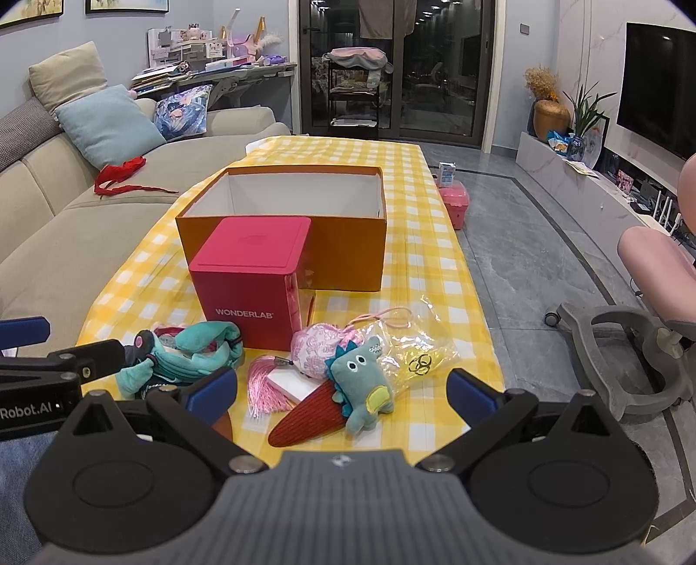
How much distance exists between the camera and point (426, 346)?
0.38 m

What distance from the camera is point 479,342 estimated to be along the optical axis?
38.7 cm

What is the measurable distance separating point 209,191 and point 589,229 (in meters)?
1.85

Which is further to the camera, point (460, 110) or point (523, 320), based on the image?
point (460, 110)

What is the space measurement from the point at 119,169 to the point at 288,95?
2.02 meters

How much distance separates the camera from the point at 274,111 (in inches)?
96.48

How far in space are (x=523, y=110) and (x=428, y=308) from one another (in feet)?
9.03

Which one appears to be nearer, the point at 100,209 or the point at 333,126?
the point at 100,209

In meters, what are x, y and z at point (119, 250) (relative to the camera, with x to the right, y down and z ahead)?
(-0.471, -0.090, 0.564)

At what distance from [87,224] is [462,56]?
9.598 ft

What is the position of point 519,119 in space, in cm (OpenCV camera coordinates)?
(152.3, -151.4, 223.8)

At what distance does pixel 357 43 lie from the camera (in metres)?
2.15

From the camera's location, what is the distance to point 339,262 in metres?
0.43

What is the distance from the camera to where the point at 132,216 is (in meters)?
0.68

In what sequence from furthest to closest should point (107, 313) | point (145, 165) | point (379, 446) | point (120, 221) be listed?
point (145, 165), point (120, 221), point (107, 313), point (379, 446)

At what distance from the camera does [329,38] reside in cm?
213.4

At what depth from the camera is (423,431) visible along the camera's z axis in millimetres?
296

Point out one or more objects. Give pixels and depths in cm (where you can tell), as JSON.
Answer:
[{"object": "pink container", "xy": [455, 204], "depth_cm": 130.3}, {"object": "pink chair", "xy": [652, 278]}, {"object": "small teal dinosaur plush", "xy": [360, 387], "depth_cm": 29.7}, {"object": "clear yellow bag", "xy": [418, 352]}, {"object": "pink tassel", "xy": [263, 387], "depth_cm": 33.1}, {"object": "pink embroidered sachet", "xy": [320, 350], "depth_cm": 32.5}]
